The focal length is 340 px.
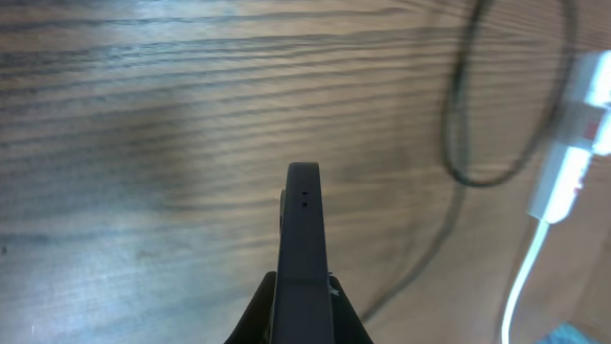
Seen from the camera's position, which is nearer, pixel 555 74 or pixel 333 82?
pixel 333 82

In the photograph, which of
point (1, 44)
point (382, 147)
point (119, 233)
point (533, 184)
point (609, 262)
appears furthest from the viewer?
point (609, 262)

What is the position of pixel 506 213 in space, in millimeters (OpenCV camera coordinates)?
(247, 51, 411)

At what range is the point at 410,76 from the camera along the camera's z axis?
25.1 cm

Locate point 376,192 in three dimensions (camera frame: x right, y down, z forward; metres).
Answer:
(0.057, 0.017, 0.276)

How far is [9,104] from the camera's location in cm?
14.0

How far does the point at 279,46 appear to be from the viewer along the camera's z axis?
0.627 ft

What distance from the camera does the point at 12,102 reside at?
0.14 m

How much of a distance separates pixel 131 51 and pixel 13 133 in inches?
2.36

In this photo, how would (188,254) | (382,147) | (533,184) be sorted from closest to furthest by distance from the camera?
(188,254)
(382,147)
(533,184)

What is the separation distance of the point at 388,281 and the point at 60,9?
316 mm

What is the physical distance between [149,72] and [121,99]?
0.02 m

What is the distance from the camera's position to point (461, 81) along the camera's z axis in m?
0.28

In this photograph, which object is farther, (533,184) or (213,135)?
(533,184)

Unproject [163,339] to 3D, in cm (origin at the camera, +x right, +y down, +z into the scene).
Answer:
(-9.2, 10.9, 22.0)

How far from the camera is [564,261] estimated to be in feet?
1.93

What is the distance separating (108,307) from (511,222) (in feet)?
1.44

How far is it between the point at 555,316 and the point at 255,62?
810 millimetres

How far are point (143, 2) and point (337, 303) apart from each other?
15.2 cm

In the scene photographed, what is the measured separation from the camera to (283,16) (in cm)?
18.6

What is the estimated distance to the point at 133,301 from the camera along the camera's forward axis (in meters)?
0.20

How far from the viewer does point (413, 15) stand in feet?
0.76

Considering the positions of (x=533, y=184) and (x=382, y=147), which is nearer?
(x=382, y=147)
